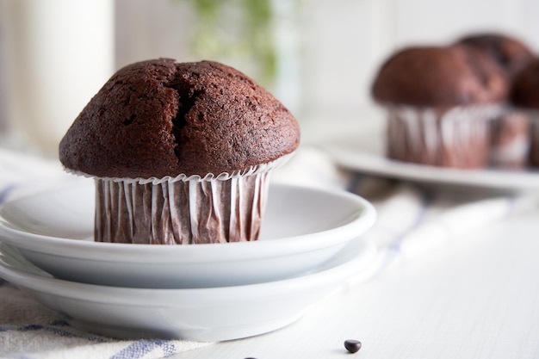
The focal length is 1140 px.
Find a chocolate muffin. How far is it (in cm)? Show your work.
Location: (180, 153)
Opposite edges: (63, 164), (299, 139)
Size in pixels = sqrt((299 - 63)^2 + (164 - 139)^2) = 237 px
Physical size ≈ 7.7 cm
Distance from the camera = focal length * physical size / size in pixels = 1140 * 7.7 / 237 = 37.0 cm
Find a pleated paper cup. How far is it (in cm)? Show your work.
Location: (183, 207)
Opposite edges: (96, 216), (266, 199)
Size in pixels = sqrt((266 - 96)^2 + (216 - 199)^2) = 171 px
Physical size ≈ 5.7 cm
Distance from the camera = focal length * physical size / size in pixels = 1140 * 5.7 / 171 = 38.0 cm
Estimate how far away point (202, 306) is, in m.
0.333
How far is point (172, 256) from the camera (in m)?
0.325
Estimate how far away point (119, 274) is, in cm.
33.3
